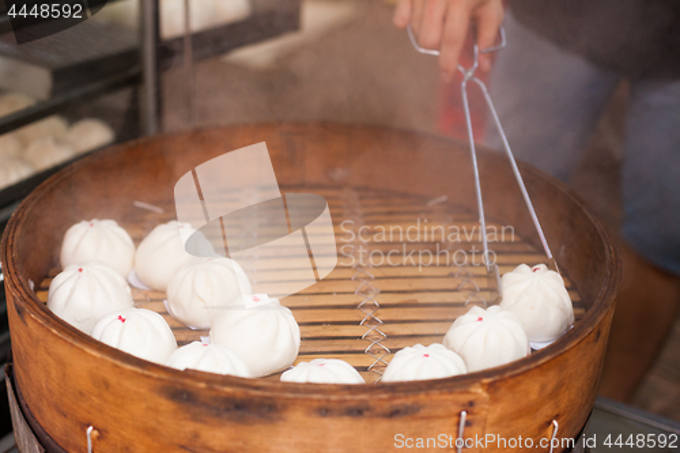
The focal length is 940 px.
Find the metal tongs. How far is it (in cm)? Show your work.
Position in the image: (513, 163)
Endpoints: (475, 44), (499, 299)
Size in the image = √((499 − 475)² + (299 − 44)²) = 256 px
True size ≈ 24.0 cm
Depth = focal length × true size / size in the image = 940 × 24.0 / 256 = 88.1 cm
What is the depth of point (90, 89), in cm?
106.2
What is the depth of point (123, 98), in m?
1.143
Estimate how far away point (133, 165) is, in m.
0.999
